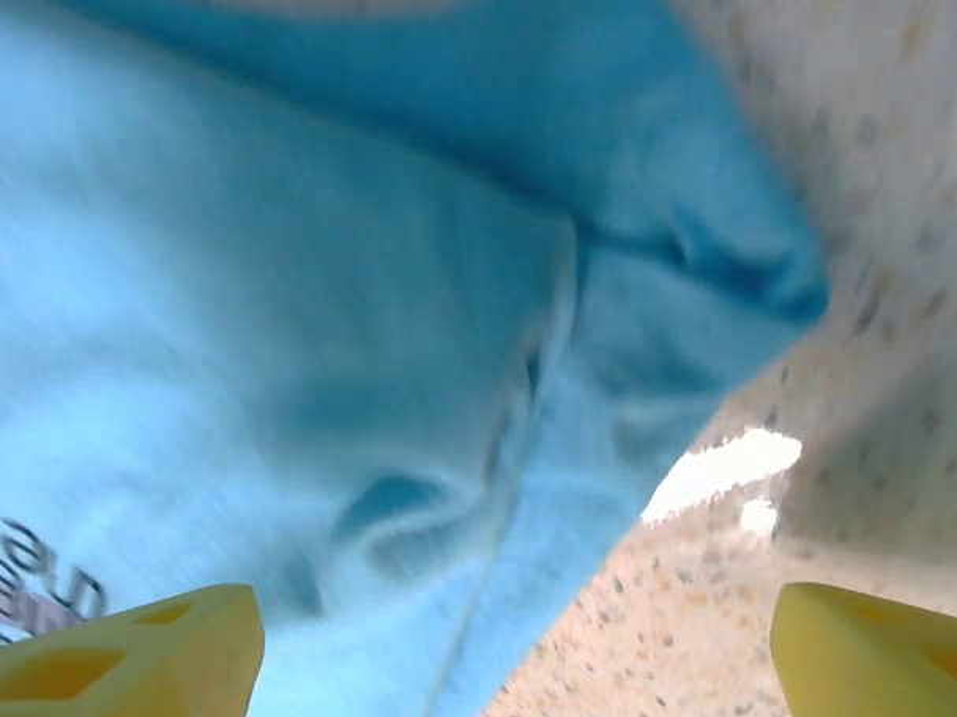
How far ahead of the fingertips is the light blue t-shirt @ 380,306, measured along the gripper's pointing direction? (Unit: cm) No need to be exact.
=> Approximately 2 centimetres.
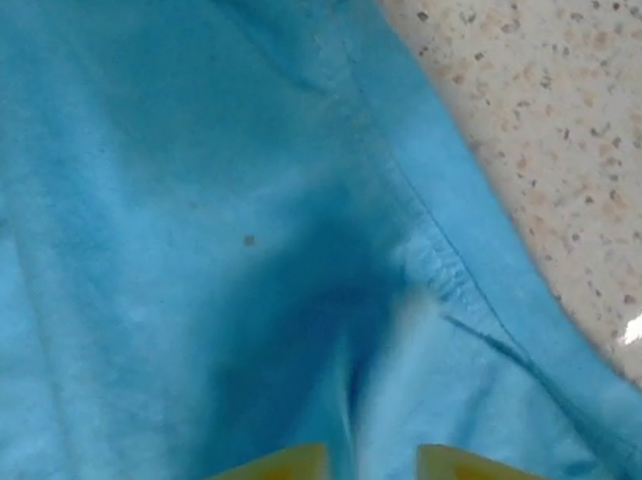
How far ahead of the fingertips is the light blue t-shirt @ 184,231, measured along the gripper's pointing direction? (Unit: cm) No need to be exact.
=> Approximately 8 centimetres.
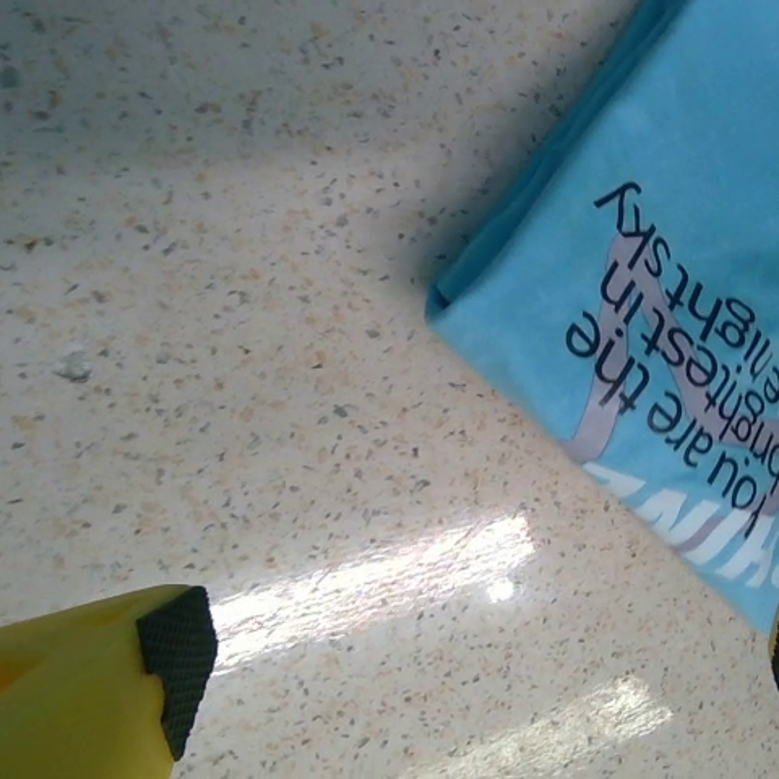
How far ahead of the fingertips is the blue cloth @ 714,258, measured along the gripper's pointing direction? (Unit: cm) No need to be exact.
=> Approximately 15 centimetres.
